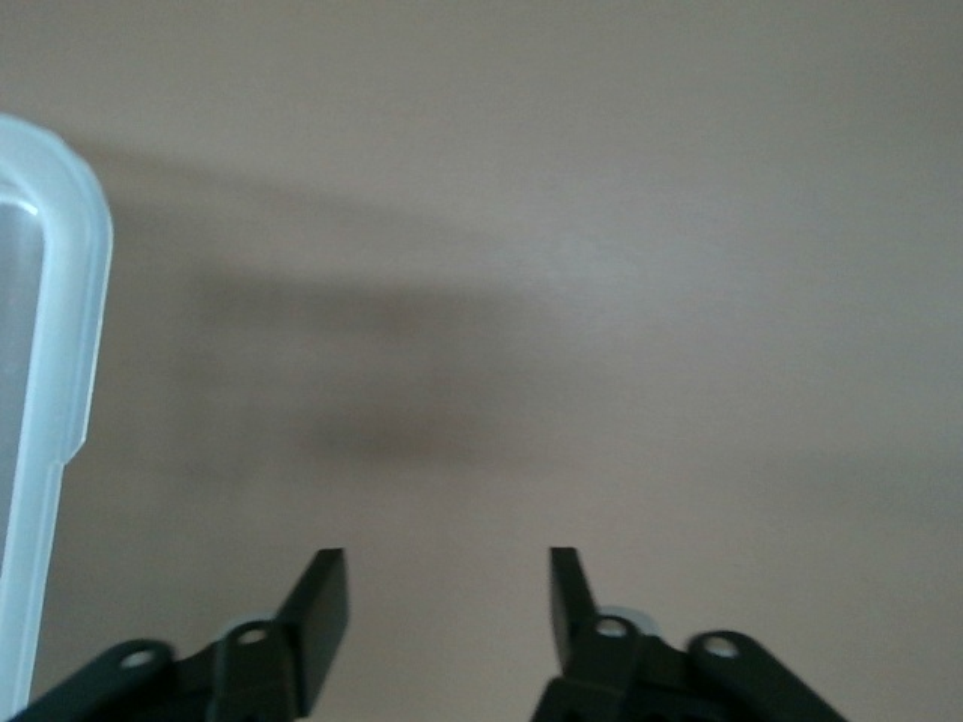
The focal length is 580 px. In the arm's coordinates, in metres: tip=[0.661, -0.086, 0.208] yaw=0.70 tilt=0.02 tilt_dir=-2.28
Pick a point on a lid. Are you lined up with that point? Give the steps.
Lid: at (54, 218)
Going straight down, the gripper lands at: (469, 422)
Gap right in the picture ≈ -0.121 m
Gap up in the picture ≈ 0.103 m
Picture right, in the arm's axes = (cos(yaw), sin(yaw)) = (cos(0.70), sin(0.70)) = (0.765, 0.644)
Picture up, in the arm's axes = (-sin(yaw), cos(yaw)) = (-0.644, 0.765)
Move = gap right × picture right + gap up × picture up = -0.121 × (0.765, 0.644) + 0.103 × (-0.644, 0.765) = (-0.159, 0.001) m
New position = tip + move = (0.661, -0.086) + (-0.159, 0.001) = (0.502, -0.085) m
Distance to move = √((-0.159)² + 0.001²) = 0.159 m
Lined up (within 0.02 m)? 0.159 ≥ 0.02, so no
